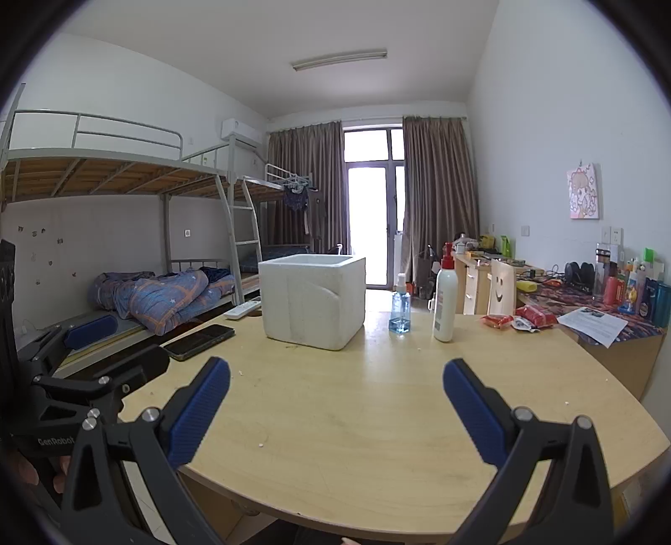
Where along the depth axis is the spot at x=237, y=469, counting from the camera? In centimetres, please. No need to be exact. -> 20 centimetres.
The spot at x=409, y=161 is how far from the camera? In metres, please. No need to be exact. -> Close to 3.39 metres.
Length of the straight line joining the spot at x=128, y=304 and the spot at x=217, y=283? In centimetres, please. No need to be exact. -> Around 76 centimetres.
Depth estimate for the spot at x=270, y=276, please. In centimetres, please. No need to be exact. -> Close to 49 centimetres.
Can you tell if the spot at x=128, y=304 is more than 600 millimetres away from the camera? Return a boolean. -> True
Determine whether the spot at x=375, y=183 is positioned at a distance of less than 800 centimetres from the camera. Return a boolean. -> True
